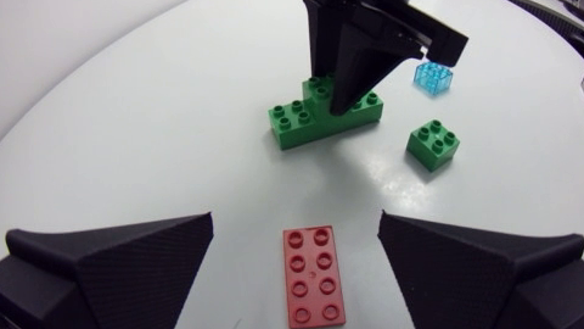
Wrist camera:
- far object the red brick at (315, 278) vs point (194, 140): Point (194, 140).
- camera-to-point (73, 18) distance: 14.1 inches.
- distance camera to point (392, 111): 9.8 inches.
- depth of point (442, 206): 7.2 inches.
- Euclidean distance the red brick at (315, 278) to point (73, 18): 23.6 inches.
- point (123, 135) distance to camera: 10.2 inches.
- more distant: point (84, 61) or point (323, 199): Point (84, 61).
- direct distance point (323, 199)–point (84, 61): 22.2 inches.
